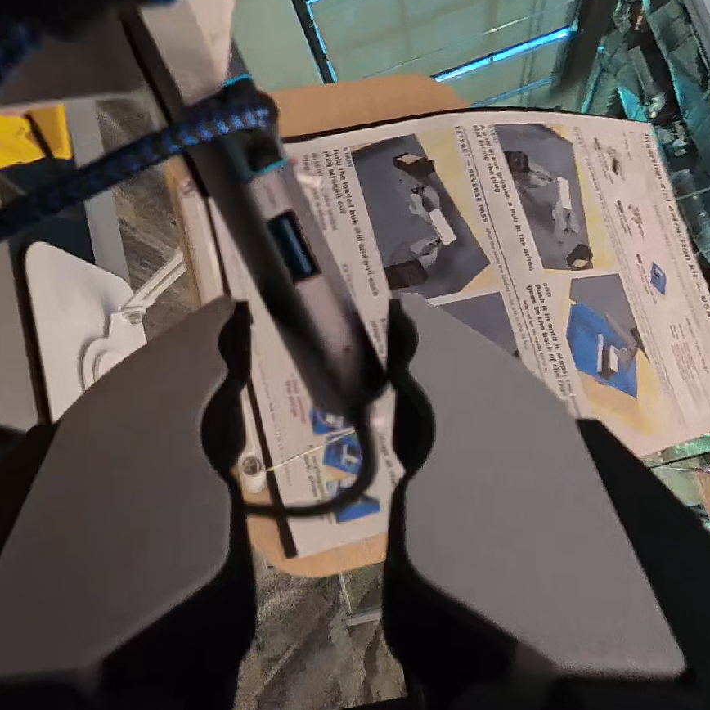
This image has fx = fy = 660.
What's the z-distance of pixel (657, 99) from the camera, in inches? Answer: 160.4
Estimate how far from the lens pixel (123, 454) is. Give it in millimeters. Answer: 88
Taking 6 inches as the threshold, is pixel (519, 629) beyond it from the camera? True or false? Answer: false
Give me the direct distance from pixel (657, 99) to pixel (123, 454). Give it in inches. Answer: 184.1
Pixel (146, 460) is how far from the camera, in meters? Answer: 0.087
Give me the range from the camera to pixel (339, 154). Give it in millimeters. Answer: 481
